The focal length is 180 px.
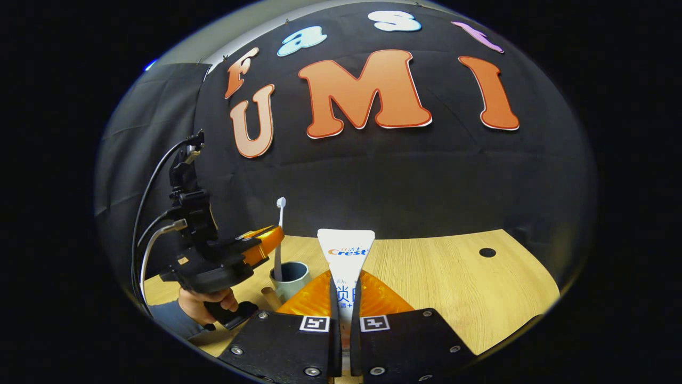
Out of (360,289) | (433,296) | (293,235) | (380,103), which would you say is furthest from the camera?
(293,235)

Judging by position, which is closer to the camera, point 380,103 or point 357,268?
point 357,268

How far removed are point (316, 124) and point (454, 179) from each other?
1.370ft

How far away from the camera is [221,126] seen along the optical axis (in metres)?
0.607

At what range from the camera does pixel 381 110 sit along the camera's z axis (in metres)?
0.374

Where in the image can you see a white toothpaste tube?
(344, 250)

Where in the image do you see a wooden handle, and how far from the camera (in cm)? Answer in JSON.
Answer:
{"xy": [269, 297], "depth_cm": 19.5}

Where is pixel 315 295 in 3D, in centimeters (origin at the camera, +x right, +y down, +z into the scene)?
(-1.9, 7.5, 9.7)

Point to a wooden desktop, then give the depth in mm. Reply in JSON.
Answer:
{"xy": [452, 277], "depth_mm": 267}

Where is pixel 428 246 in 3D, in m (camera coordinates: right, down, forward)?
(0.237, 0.154, 0.421)

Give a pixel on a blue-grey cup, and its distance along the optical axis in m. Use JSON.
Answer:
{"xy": [289, 277], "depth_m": 0.280}

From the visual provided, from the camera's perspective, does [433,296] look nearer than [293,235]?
Yes

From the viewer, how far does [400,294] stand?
26.6cm

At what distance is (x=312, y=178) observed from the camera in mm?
521

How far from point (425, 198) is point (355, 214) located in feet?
0.703

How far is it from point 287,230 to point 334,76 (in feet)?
2.081

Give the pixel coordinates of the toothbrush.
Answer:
(278, 224)

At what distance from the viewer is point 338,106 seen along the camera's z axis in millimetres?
408

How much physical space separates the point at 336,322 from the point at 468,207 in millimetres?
483

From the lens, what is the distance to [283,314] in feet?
0.217

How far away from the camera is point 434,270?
0.312 metres

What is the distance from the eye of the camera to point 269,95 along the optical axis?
1.535 feet
